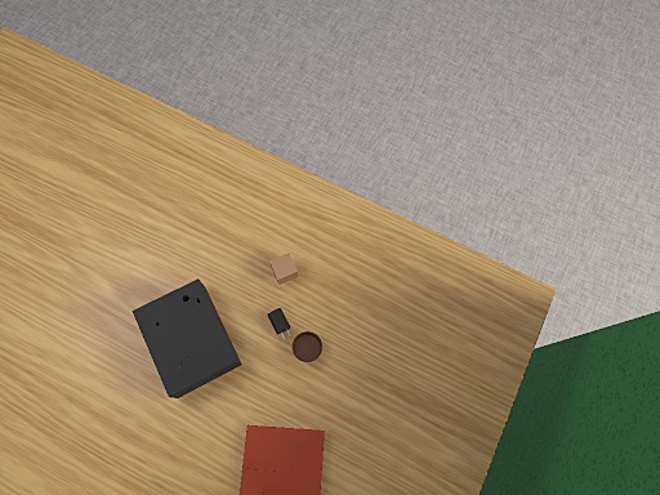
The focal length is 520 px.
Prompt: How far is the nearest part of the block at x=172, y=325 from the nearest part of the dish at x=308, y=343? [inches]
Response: 4

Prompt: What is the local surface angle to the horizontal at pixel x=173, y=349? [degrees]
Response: 0

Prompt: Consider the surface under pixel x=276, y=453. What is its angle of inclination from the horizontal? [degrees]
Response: 0

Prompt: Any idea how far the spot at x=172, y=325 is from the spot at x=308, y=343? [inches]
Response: 10

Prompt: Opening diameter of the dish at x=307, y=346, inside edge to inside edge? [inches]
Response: 2

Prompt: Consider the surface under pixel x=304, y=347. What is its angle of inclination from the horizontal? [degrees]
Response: 0

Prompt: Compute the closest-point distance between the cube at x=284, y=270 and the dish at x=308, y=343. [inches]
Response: 4

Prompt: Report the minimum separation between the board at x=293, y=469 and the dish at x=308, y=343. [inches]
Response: 5

